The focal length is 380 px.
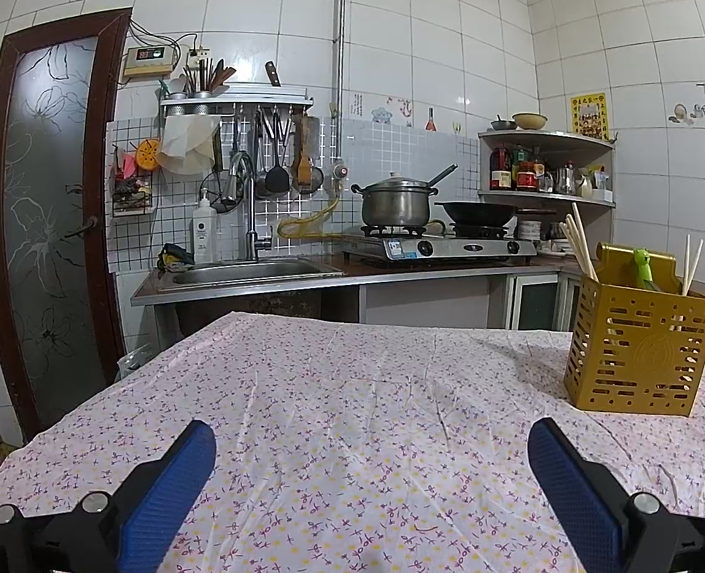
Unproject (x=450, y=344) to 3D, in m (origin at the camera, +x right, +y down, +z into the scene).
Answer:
(0.134, 0.079, 0.502)

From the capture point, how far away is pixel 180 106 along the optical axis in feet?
3.86

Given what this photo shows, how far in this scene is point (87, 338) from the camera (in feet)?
4.19

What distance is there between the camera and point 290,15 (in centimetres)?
134.7

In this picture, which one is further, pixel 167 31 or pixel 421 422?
pixel 167 31

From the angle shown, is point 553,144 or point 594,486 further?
point 553,144

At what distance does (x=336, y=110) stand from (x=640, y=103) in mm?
1550

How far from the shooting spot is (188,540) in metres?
0.17

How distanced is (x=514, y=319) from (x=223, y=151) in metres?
1.28

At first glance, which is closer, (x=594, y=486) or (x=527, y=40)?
(x=594, y=486)

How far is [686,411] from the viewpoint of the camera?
27.2cm

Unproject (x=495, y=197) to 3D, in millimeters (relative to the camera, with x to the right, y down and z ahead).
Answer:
(759, -490, 1896)

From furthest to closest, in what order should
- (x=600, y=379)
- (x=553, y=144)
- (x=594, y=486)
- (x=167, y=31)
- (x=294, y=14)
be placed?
1. (x=553, y=144)
2. (x=294, y=14)
3. (x=167, y=31)
4. (x=600, y=379)
5. (x=594, y=486)

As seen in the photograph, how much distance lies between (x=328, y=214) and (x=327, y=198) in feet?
0.22

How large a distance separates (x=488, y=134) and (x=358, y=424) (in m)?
1.88

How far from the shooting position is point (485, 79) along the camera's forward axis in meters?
1.81

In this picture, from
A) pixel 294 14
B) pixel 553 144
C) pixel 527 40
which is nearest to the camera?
pixel 294 14

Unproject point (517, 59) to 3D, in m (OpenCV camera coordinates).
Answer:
(0.992, -1.436, 1.883)

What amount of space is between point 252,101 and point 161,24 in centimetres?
58.7

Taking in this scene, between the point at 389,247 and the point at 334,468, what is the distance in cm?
93.8

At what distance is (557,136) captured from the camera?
1.58m

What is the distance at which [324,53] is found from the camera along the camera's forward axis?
4.749ft

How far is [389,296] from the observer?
1.14 meters
